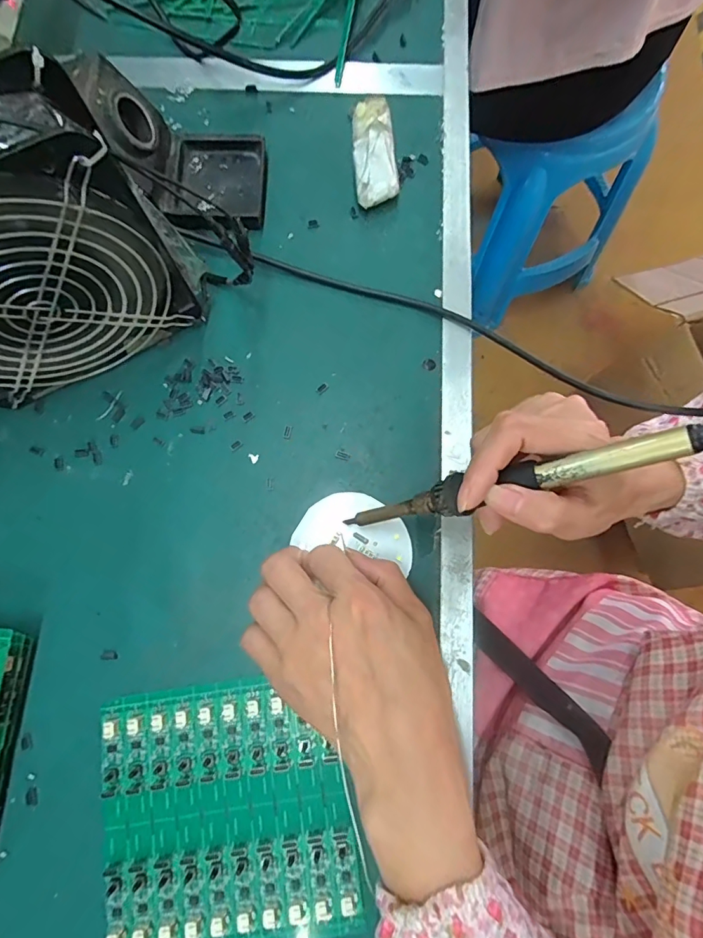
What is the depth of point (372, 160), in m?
0.34
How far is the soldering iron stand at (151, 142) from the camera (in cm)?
32.0
